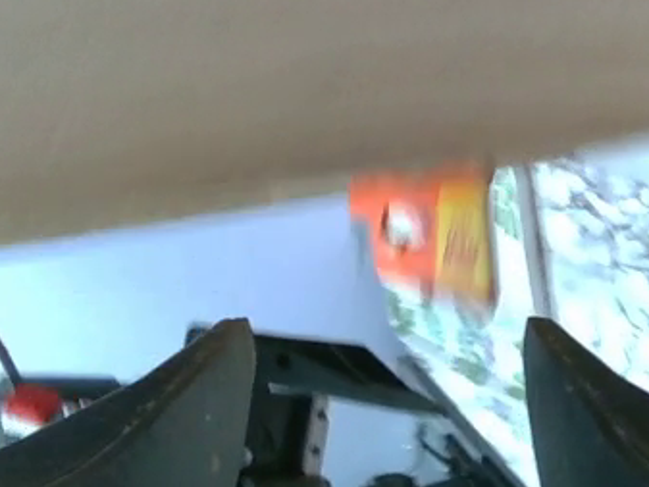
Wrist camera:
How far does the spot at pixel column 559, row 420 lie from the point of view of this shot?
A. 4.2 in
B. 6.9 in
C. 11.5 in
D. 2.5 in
A
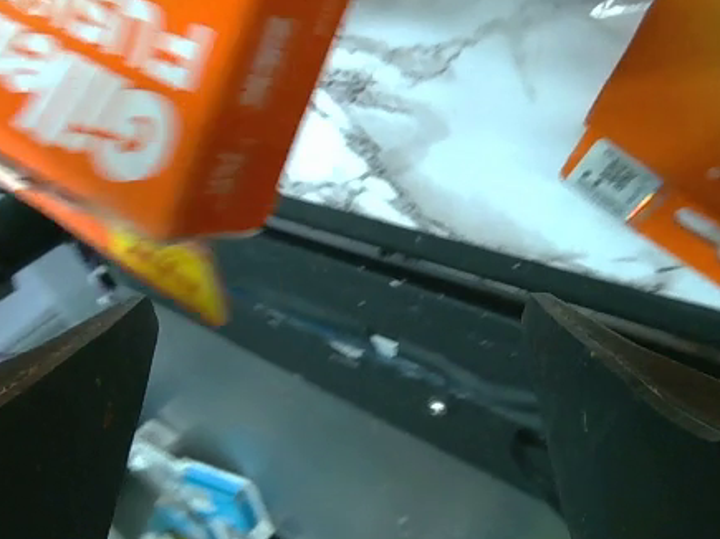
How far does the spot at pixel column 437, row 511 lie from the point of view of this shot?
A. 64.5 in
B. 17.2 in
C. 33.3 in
B
